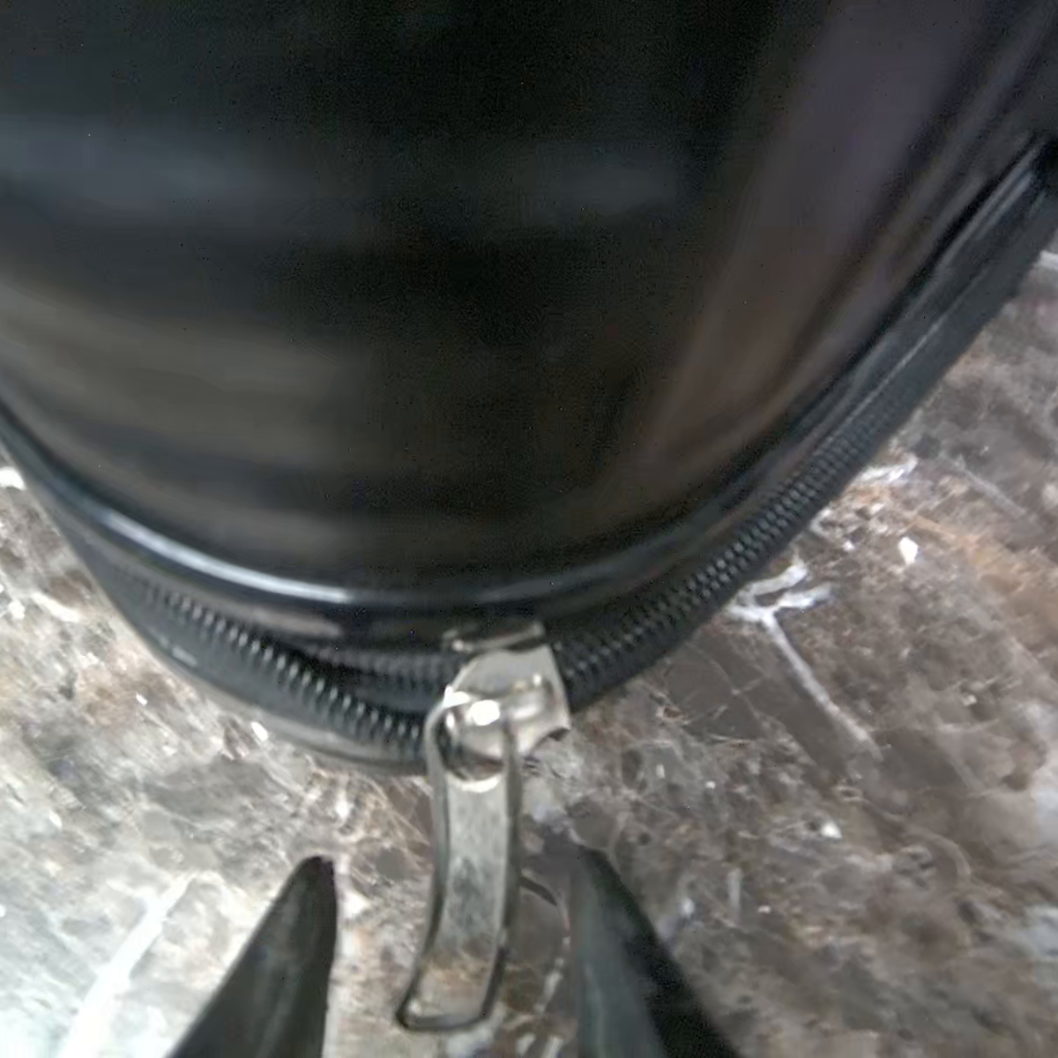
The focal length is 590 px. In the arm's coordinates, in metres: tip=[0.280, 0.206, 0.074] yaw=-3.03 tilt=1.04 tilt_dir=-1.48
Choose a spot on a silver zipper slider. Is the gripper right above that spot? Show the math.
Silver zipper slider: at (447, 986)
Where the gripper would land: (437, 903)
Gap right in the picture: about 0.002 m
Gap up in the picture: about -0.015 m
Picture right, in the arm's axes = (cos(yaw), sin(yaw)) = (cos(-3.03), sin(-3.03)) = (-0.994, -0.111)
Picture up, in the arm's axes = (-sin(yaw), cos(yaw)) = (0.111, -0.994)
Move = gap right * picture right + gap up * picture up = 0.002 * (-0.994, -0.111) + (-0.015) * (0.111, -0.994) = (-0.004, 0.015) m
New position = tip + move = (0.280, 0.206) + (-0.004, 0.015) = (0.276, 0.221) m
Distance to move = sqrt((-0.004)^2 + 0.015^2) = 0.016 m
Lined up (within 0.02 m)? 0.016 < 0.02, so yes
